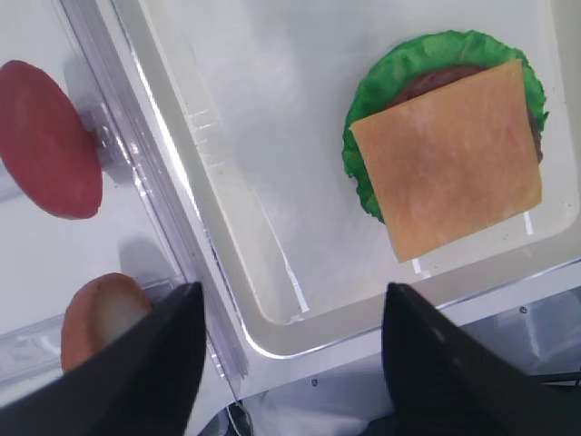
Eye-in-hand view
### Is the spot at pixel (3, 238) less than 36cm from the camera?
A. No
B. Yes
B

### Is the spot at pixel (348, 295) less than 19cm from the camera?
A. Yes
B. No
B

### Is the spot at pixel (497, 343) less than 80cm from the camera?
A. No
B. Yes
B

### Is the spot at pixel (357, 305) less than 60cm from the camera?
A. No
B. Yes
B

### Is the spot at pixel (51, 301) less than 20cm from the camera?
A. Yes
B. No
B

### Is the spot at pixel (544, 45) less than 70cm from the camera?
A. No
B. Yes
B

